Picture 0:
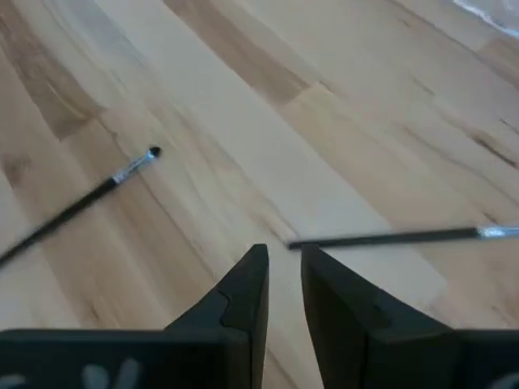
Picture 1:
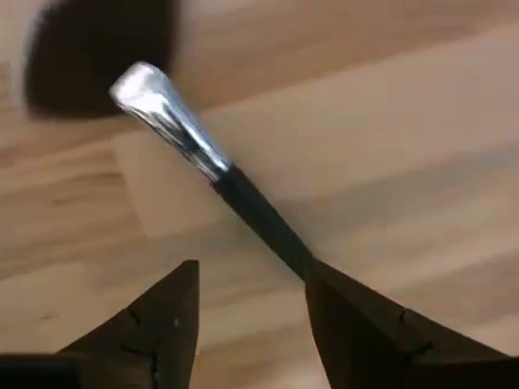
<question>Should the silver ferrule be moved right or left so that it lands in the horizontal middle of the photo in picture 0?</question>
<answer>Left.</answer>
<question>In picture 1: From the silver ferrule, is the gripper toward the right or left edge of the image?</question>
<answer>Right.</answer>
